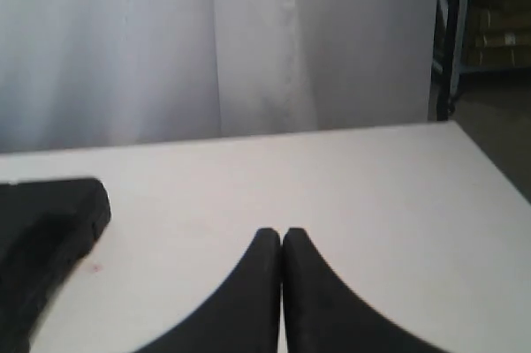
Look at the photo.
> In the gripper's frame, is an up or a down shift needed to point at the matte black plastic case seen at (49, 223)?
down
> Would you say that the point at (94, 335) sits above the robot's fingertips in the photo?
no
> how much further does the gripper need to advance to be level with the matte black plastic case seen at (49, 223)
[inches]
about 11.8 in
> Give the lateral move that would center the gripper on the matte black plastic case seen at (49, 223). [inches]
left 9.0 in
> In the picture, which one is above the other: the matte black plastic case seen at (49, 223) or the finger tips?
the matte black plastic case seen at (49, 223)
